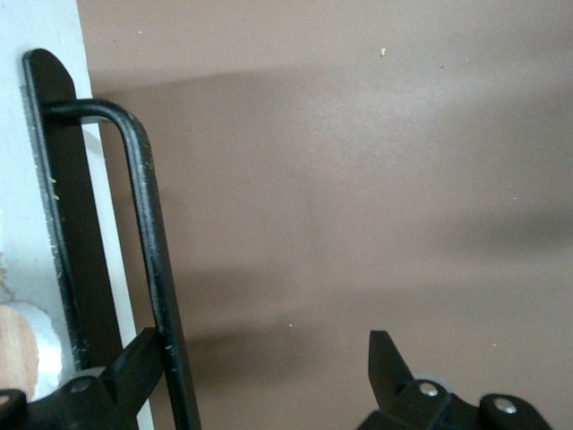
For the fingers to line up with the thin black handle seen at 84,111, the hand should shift 7.9 centimetres to the left.
